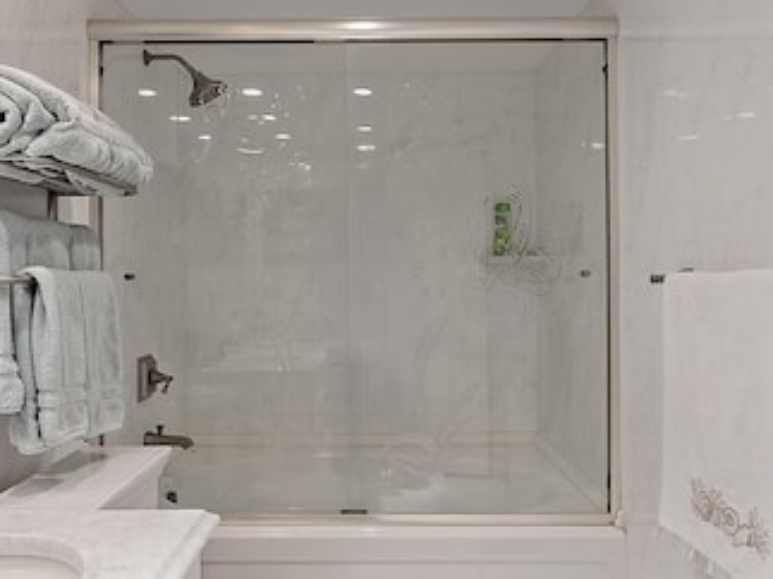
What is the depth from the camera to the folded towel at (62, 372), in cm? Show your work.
Edge pixels: (75, 270), (67, 447)
Actual size across the view: about 34.1 cm
Size in the image = sqrt((75 - 67)^2 + (447 - 270)^2) = 177 px
Focal length: about 760 px
Depth = focal length * actual size / size in the image = 760 * 34.1 / 177 = 146.4 cm
